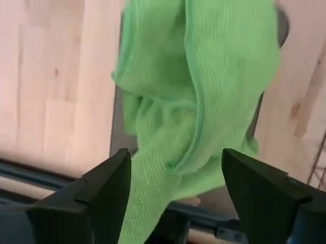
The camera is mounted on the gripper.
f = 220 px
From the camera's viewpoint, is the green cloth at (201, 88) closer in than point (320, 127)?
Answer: yes
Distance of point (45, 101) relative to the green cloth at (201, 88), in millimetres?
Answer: They're about 256mm apart.
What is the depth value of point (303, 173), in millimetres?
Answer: Its depth is about 271mm.
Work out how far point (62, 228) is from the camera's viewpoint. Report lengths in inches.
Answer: About 1.7in.
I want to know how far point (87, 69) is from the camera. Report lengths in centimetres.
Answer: It's 28.6cm away.
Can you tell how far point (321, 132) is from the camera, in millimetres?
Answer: It's 260mm away.
